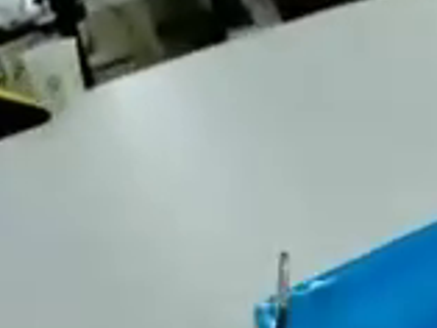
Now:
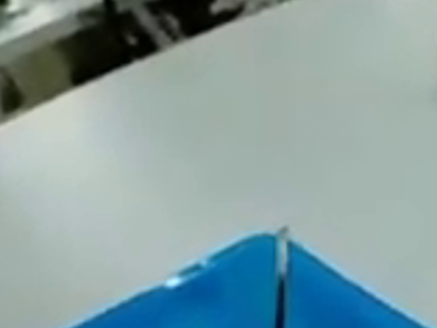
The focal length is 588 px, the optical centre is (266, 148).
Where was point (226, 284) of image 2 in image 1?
out of view
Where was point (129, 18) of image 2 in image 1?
out of view
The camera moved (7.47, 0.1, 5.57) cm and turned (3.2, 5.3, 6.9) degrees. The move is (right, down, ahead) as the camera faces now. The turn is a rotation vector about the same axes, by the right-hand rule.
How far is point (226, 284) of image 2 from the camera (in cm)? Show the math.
Match in image 1: out of view, so can't triangulate
Depth ≈ 19.4 cm
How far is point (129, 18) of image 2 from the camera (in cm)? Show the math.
Match in image 1: out of view, so can't triangulate
Depth ≈ 221.8 cm
